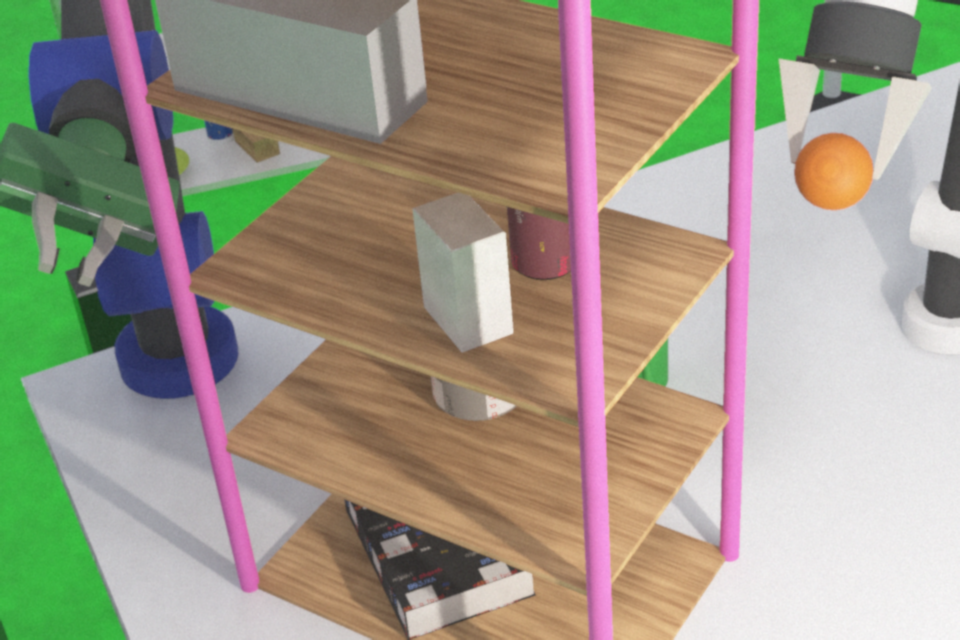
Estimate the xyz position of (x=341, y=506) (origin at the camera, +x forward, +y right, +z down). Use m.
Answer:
(1.544, -0.131, 0.176)

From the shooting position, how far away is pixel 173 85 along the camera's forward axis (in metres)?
1.171

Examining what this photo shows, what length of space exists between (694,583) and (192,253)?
587 mm

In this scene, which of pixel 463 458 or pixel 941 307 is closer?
pixel 463 458

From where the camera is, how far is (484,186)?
3.405ft

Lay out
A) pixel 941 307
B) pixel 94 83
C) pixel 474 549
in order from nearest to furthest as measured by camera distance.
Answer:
pixel 474 549 < pixel 94 83 < pixel 941 307

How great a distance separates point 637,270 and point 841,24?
0.243m

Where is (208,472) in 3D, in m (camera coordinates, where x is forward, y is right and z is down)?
(1.604, -0.267, 0.150)

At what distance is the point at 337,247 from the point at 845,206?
1.308 feet

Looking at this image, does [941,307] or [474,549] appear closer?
[474,549]

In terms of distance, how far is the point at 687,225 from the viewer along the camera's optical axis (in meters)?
1.873

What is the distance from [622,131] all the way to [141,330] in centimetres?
76.0

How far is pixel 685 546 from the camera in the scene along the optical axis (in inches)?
57.92

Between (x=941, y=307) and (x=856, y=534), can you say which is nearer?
(x=856, y=534)

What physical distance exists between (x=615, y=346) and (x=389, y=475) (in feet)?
0.840

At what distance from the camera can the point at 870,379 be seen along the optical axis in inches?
64.56

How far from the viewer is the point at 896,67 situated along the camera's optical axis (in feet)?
4.073

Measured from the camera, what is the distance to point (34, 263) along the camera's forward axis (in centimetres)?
324.5

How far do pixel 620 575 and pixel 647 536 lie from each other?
0.054 metres

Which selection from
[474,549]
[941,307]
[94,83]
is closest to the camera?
[474,549]

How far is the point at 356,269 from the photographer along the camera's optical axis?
1.266 m

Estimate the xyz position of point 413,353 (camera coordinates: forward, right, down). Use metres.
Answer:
(1.179, -0.048, 0.024)

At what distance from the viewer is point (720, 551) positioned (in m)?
1.460
